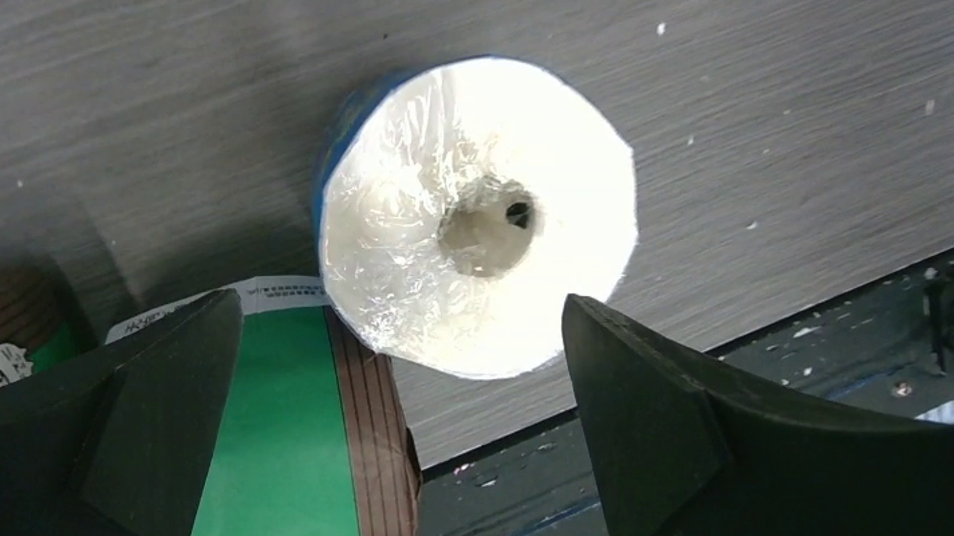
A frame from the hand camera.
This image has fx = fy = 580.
how far till the fingertips are even with the white roll at (474, 197)
Reply in plain English.

4.9 cm or so.

For alignment with the white roll at (474, 197), what lateral step should the arm take? Reply in plain English.

2.5 cm to the right, more or less.

